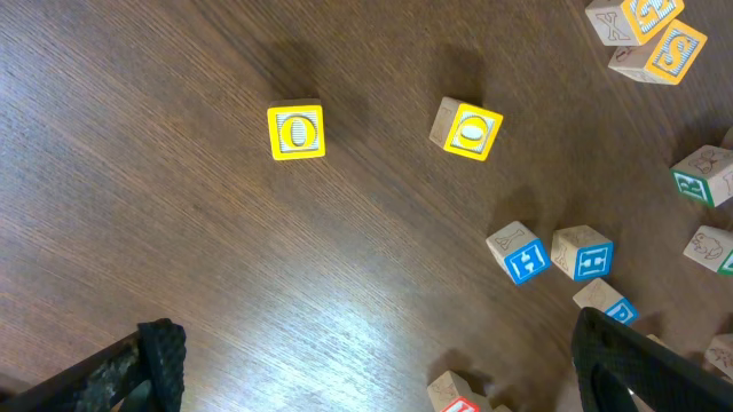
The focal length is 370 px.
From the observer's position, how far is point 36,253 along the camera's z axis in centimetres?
24.7

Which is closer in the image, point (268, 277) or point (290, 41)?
point (290, 41)

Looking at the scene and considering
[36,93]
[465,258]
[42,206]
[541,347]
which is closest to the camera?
[36,93]

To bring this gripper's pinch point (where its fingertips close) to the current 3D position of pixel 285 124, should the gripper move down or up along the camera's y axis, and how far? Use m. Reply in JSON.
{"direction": "up", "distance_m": 0.080}

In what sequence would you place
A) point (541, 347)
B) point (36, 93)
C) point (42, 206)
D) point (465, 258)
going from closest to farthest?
1. point (36, 93)
2. point (42, 206)
3. point (465, 258)
4. point (541, 347)

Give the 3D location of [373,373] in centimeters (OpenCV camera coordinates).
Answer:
(0.6, 15.2, 33.8)

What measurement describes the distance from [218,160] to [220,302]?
0.370 ft

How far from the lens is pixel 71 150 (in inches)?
8.85

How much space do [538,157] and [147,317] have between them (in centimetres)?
31.8

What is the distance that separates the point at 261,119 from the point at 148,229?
110mm

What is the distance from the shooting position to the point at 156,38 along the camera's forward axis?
208mm

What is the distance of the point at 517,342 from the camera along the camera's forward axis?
350 millimetres

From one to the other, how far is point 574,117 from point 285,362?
0.981 feet

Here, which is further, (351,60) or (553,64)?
(553,64)

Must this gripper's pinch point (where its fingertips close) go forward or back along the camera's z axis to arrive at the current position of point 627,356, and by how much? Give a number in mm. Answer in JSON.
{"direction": "back", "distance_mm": 25}

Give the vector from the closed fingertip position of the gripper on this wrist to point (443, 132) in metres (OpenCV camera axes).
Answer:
(0.049, -0.081, 0.140)

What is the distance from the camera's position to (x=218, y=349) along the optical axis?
0.987 ft

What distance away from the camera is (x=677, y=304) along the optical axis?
1.188 feet

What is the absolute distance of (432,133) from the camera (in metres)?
0.251

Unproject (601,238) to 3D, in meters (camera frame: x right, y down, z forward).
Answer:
(0.181, 0.025, 0.284)

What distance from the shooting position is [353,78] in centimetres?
23.3

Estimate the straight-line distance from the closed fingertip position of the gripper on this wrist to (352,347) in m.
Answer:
0.243

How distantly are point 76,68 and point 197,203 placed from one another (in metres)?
0.100

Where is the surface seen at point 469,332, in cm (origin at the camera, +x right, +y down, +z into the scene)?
(9.2, 11.4, 33.5)

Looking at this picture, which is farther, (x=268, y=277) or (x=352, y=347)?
(x=352, y=347)

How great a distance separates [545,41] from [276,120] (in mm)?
181

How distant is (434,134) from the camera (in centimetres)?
24.9
